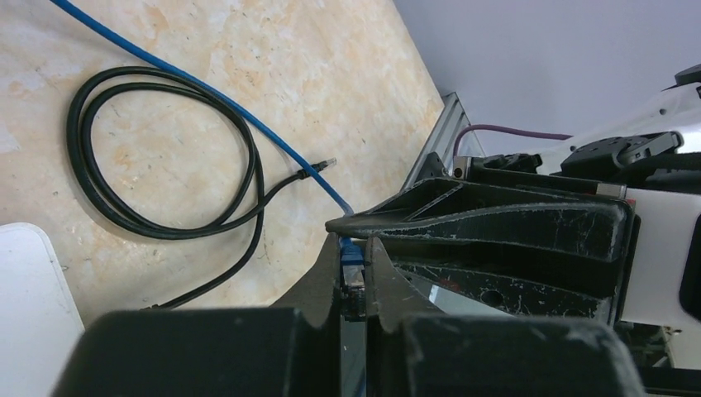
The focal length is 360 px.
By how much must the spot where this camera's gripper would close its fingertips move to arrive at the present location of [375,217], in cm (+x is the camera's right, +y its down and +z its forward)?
(1.0, -1.0, 3.0)

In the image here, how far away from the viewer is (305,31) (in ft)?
1.28

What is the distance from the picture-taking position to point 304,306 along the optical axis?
78 mm

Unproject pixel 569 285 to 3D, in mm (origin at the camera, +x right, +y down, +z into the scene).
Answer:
(93, 38, 155)

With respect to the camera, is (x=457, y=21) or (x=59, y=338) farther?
(x=457, y=21)

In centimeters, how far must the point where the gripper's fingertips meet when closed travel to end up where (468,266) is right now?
5.6

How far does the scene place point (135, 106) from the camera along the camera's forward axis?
235mm

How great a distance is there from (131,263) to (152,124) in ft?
0.31

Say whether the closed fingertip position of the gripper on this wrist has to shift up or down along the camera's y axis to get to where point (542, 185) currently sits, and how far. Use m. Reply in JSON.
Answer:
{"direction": "up", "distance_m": 0.026}

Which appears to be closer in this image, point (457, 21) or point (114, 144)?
point (114, 144)

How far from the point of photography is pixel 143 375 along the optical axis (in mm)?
31

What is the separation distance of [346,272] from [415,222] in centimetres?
5.4

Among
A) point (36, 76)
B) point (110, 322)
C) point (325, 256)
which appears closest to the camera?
point (110, 322)

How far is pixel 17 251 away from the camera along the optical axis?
0.16m

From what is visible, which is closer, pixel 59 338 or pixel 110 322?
pixel 110 322

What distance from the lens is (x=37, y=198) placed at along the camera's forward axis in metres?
0.19

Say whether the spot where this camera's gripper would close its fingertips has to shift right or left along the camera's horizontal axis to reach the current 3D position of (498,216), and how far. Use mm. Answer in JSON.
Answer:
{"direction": "right", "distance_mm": 63}

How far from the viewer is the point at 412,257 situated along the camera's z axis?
0.17 metres

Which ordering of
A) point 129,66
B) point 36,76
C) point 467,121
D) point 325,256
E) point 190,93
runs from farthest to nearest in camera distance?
point 467,121 → point 190,93 → point 129,66 → point 36,76 → point 325,256

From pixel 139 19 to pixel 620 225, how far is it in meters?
0.31

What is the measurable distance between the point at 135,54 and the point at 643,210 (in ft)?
0.99

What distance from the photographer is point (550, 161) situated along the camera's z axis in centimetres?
38.7

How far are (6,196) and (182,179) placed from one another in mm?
90

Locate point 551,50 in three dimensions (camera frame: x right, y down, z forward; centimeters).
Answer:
(32.9, -25.0, 59.5)

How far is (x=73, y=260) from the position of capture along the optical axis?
19.1cm

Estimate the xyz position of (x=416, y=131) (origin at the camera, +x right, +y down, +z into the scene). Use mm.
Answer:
(92, -103, 546)

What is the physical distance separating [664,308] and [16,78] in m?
0.33
